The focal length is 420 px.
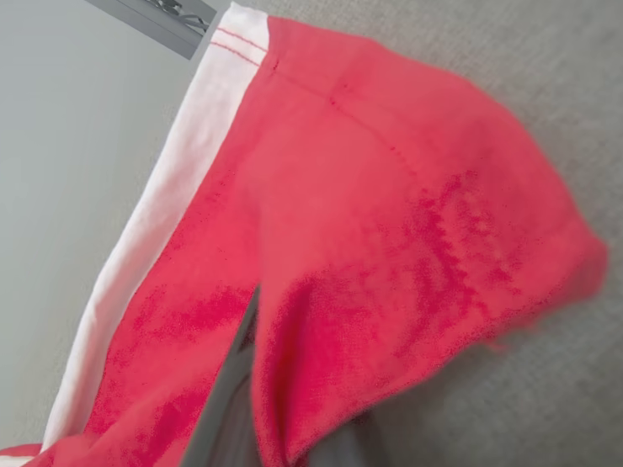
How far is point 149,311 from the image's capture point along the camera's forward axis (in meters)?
0.157

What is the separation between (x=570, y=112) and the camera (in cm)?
8.0

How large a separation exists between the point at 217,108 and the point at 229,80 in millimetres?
11

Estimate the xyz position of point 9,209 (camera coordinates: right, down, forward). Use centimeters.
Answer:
(-44.5, -3.7, 57.6)

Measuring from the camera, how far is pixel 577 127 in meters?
0.078

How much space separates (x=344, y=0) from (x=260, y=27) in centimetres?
3.4

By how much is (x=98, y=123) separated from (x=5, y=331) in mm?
446

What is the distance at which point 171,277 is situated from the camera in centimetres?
15.6

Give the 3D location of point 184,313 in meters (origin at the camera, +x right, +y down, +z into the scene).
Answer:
(-0.046, 0.029, 0.145)

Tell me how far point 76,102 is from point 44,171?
0.383 feet

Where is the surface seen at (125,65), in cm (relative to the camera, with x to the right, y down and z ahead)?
(-24.2, -21.8, 52.6)

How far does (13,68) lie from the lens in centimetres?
47.5

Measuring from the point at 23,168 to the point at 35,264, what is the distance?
0.183 m

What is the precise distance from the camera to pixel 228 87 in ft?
0.516

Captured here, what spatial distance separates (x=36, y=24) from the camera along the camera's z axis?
1.507 feet

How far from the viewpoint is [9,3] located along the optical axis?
43.7 centimetres

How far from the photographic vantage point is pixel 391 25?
120 mm

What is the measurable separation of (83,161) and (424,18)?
59.3 cm

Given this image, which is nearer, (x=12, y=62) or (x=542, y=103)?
(x=542, y=103)
